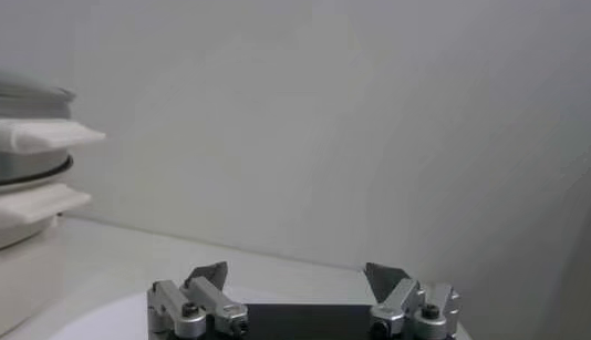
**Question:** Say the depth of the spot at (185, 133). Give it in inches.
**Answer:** 23 inches

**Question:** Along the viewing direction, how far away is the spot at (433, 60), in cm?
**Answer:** 54 centimeters

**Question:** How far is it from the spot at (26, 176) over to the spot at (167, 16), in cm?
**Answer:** 36 centimeters

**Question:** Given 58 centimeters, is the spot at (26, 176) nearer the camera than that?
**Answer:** yes

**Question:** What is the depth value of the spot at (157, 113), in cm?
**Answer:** 58 centimeters

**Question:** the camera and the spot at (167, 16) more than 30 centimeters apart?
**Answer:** yes

